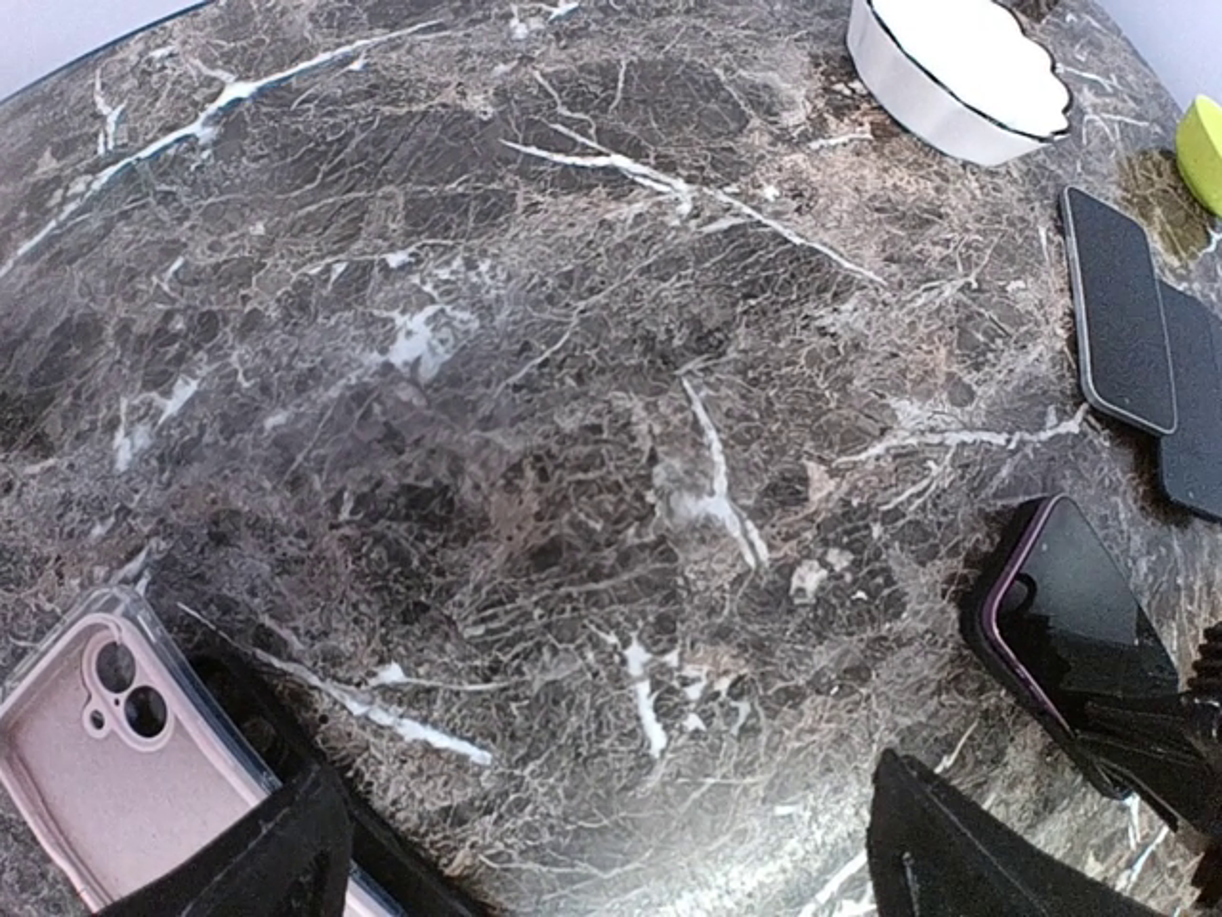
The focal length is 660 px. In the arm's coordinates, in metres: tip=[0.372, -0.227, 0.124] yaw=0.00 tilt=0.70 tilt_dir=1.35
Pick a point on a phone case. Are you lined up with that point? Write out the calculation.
Phone case: pixel (125, 782)
Going straight down, the gripper lands at: (548, 722)
Offset right in the picture ≈ -0.134 m
Offset up in the picture ≈ -0.025 m
Picture right, in the arm's axes = (cos(yaw), sin(yaw)) = (cos(0.00), sin(0.00)) = (1.000, 0.000)
Picture up, in the arm's axes = (-sin(yaw), cos(yaw)) = (0.000, 1.000)
Move = offset right × picture right + offset up × picture up = -0.134 × (1.000, 0.000) + (-0.025) × (0.000, 1.000) = (-0.134, -0.025) m
New position = tip + move = (0.372, -0.227) + (-0.134, -0.025) = (0.238, -0.252) m
Length of the move = √((-0.134)² + (-0.025)²) = 0.136 m
Lined up (within 0.02 m)? 0.136 ≥ 0.02, so no
